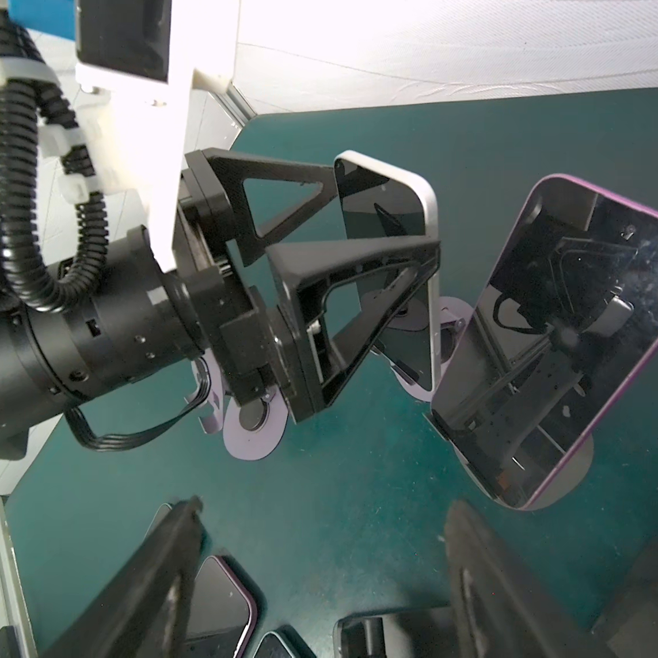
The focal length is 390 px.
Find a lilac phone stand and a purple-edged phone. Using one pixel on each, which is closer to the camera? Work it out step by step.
Lilac phone stand: pixel (418, 379), depth ≈ 26.4 cm
Purple-edged phone: pixel (587, 337), depth ≈ 16.1 cm
Compare the depths: 16.1 < 26.4
Closer to the camera: purple-edged phone
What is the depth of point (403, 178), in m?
0.177
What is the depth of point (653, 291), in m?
0.140
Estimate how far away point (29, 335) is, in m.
0.140
